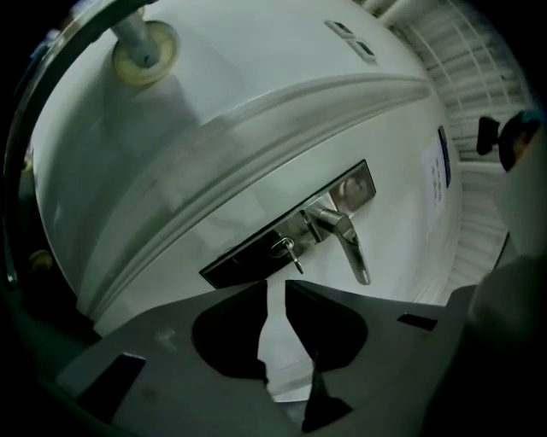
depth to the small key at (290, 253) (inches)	7.3
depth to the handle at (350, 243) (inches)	5.4
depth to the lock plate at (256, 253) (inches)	6.9
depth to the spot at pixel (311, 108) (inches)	6.6
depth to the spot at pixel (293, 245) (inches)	7.2
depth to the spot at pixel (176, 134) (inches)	5.8
